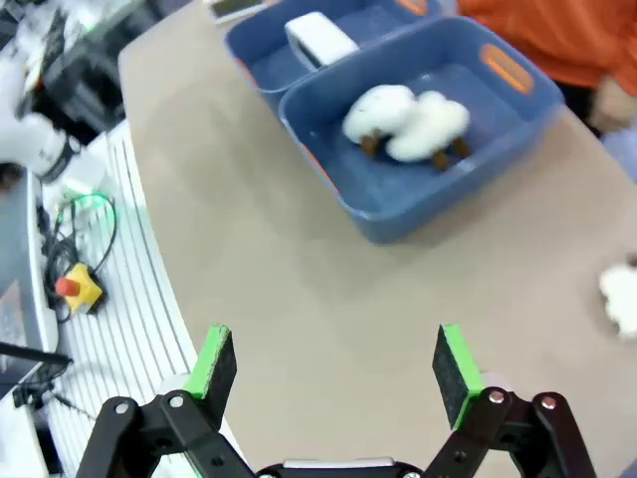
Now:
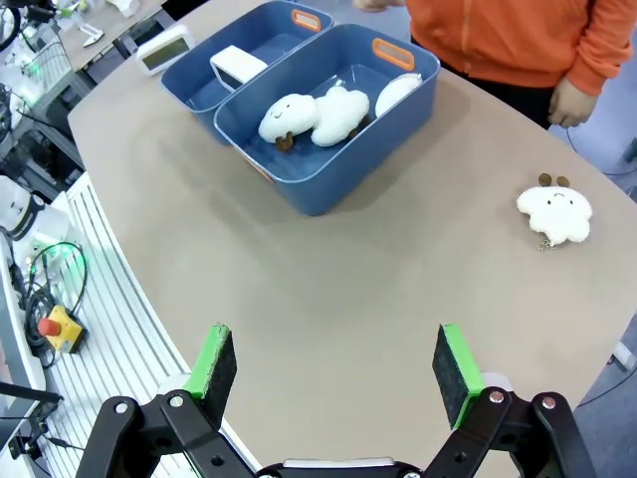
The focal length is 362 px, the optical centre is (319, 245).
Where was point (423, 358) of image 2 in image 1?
hidden
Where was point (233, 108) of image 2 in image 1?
[307, 93]
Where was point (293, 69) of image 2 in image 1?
[385, 57]
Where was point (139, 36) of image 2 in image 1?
out of view
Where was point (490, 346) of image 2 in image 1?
hidden
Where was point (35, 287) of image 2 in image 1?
[59, 237]
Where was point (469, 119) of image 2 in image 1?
[570, 163]
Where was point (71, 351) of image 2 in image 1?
[88, 312]
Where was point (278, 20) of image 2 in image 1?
out of view
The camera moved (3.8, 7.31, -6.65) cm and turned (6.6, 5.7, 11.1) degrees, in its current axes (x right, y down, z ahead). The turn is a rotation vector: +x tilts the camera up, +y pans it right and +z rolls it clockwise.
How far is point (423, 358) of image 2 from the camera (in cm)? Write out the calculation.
Same point in image 1: hidden, so can't triangulate
Depth ~ 37.6 cm
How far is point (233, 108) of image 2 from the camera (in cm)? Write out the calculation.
Same point in image 1: (307, 93)
Lens distortion: too large to triangulate
Depth ~ 48.4 cm
